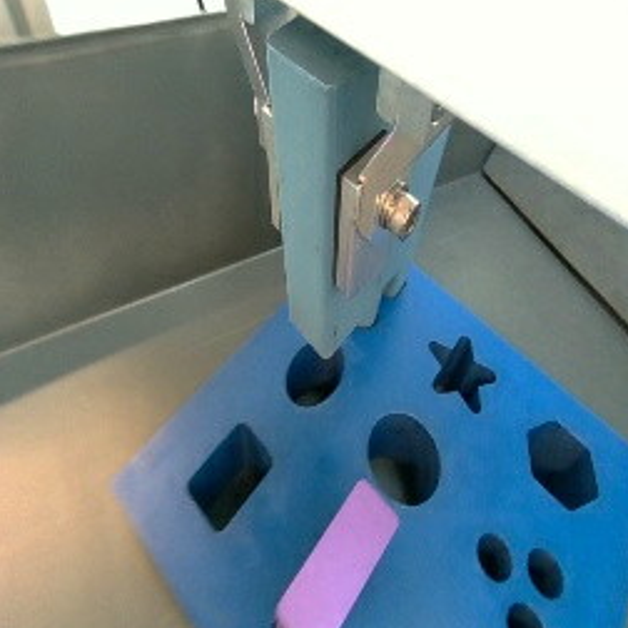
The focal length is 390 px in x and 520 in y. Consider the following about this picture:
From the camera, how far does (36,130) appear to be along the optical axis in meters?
0.25

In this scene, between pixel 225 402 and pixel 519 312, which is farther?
pixel 519 312

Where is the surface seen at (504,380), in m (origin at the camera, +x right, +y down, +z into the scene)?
(0.127, 0.033, 0.260)

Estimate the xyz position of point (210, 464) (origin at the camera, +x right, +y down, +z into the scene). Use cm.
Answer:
(-5.9, 6.5, 22.1)

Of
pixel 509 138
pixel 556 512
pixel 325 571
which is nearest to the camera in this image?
pixel 509 138

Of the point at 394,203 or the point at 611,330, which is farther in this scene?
the point at 611,330

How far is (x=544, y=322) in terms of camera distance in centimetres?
35.7

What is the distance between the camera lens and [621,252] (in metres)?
0.37

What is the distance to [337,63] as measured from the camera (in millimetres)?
97

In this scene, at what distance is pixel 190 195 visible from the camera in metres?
0.31

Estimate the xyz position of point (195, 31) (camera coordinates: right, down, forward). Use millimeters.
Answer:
(-83, -148, 267)

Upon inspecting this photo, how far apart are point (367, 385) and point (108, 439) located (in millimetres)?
180

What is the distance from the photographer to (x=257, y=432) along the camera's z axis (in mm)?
226

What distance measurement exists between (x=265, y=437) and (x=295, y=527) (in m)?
0.04

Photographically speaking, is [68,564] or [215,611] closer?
[215,611]

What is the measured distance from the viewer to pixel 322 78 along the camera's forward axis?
3.76 inches

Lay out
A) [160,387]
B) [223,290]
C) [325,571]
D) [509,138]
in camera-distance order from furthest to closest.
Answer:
[223,290]
[160,387]
[325,571]
[509,138]

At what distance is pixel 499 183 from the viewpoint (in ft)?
1.45

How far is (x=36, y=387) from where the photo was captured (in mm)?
279

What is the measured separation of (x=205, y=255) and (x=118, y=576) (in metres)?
0.19

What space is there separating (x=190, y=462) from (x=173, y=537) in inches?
1.19

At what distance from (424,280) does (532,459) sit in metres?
0.12

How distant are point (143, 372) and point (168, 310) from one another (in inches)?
1.88
